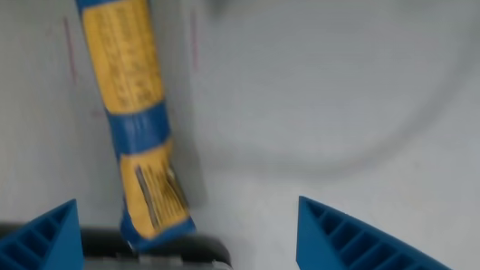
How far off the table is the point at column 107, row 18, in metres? about 0.034 m
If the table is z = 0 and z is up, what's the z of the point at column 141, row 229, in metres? about 0.029 m
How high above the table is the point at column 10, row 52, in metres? about 0.000 m
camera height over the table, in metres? about 0.297 m
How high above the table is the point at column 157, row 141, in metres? about 0.030 m
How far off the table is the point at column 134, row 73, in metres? about 0.034 m
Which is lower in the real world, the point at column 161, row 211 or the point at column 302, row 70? the point at column 302, row 70
